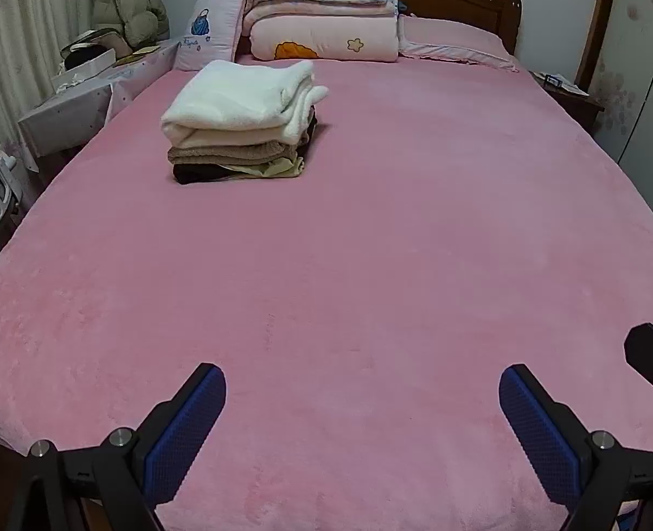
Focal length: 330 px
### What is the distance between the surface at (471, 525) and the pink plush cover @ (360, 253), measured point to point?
354 millimeters

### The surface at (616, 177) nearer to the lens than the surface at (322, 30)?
yes

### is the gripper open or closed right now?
It's open, with the blue-padded fingers spread well apart.

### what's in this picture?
A bed with a fuzzy pink cover has a small stack of folded clothes on it, with pillows and bedding at the headboard and black and blue gripper fingers in the foreground.

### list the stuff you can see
bed, pink cover, folded clothes, pillows, rolled bedding, headboard, nightstand, covered side table, jacket, curtain, gripper fingers

